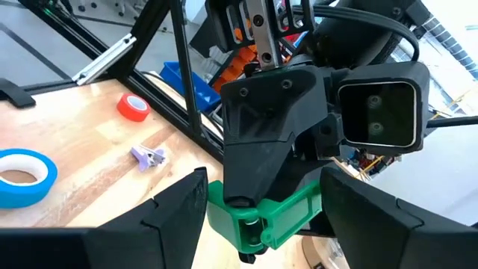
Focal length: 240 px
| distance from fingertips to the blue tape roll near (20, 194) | 256 millimeters |
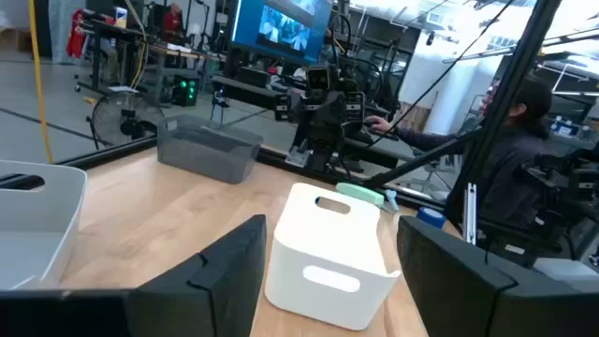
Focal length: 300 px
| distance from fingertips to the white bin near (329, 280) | 229 millimeters |
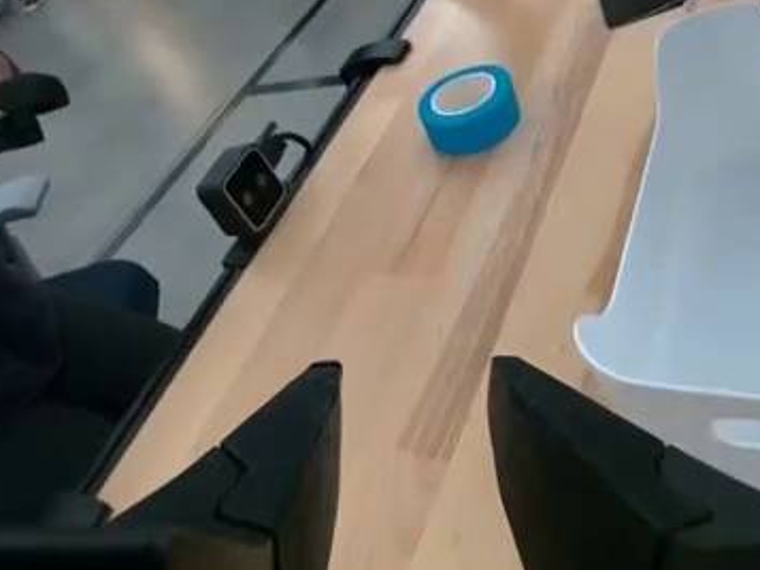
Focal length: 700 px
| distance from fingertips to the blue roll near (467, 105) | 356 millimeters |
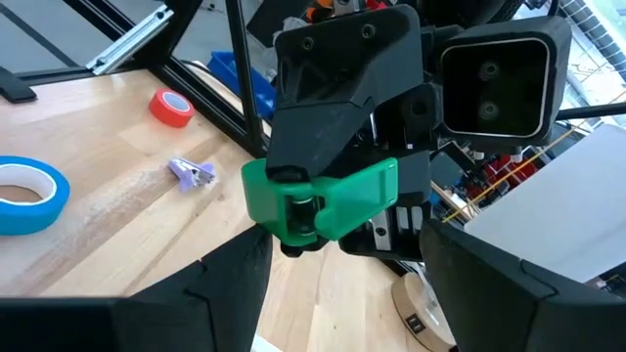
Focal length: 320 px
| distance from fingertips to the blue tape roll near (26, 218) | 263 millimeters |
